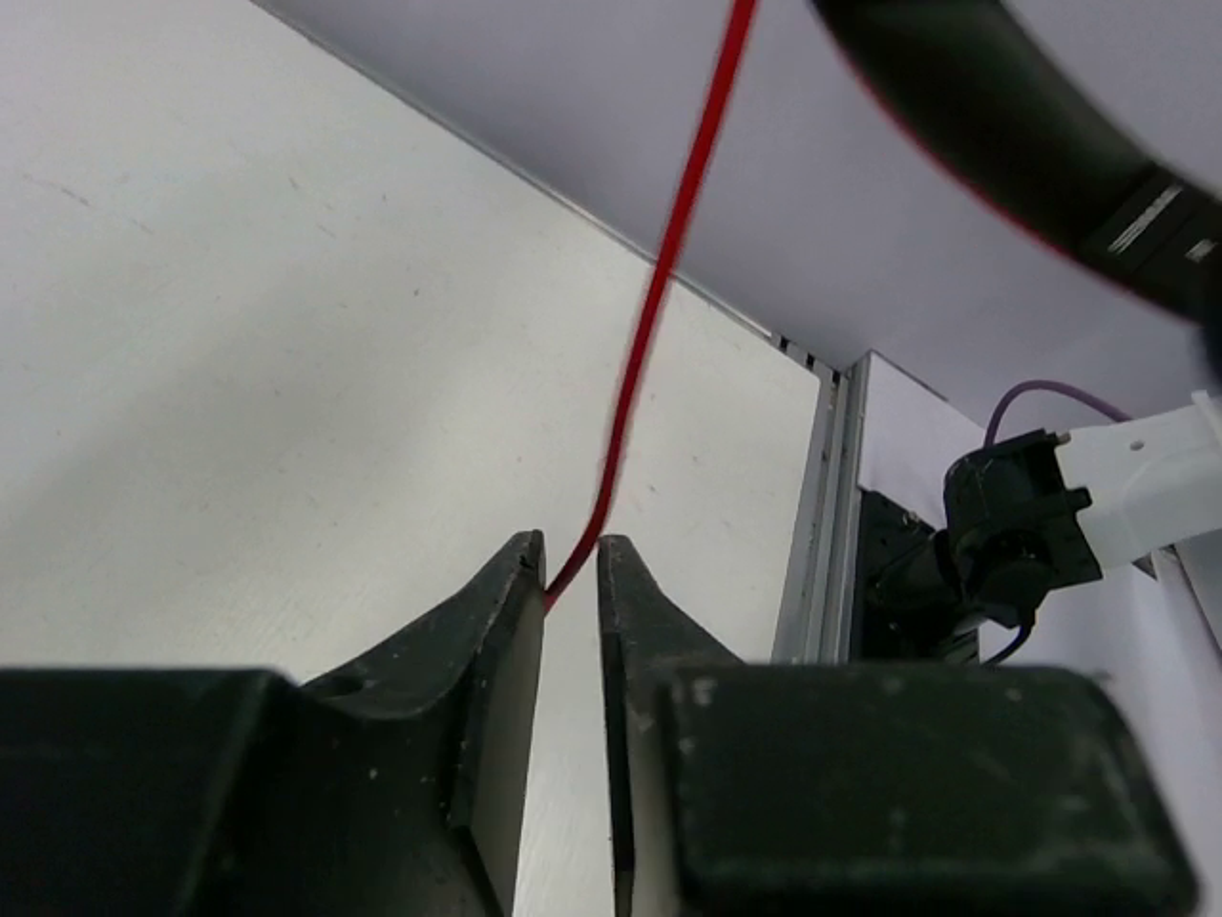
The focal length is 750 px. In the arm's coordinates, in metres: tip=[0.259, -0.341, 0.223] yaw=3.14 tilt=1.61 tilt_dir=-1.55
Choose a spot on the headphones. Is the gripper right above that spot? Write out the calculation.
Headphones: pixel (957, 71)
Going straight down, the gripper lands at: (341, 827)
Offset right in the image ≈ 0.057 m
Offset up in the image ≈ 0.103 m
Image right, in the arm's axes = (cos(yaw), sin(yaw)) = (cos(3.14), sin(3.14)) = (-1.000, 0.002)
Image up, in the arm's axes = (-sin(yaw), cos(yaw)) = (-0.002, -1.000)
Move = offset right · image right + offset up · image up = 0.057 · (-1.000, 0.002) + 0.103 · (-0.002, -1.000) = (-0.057, -0.103) m
New position = tip + move = (0.259, -0.341) + (-0.057, -0.103) = (0.202, -0.444) m
Distance to move = √((-0.057)² + (-0.103)²) = 0.118 m
Lined up (within 0.02 m)? 0.118 ≥ 0.02, so no
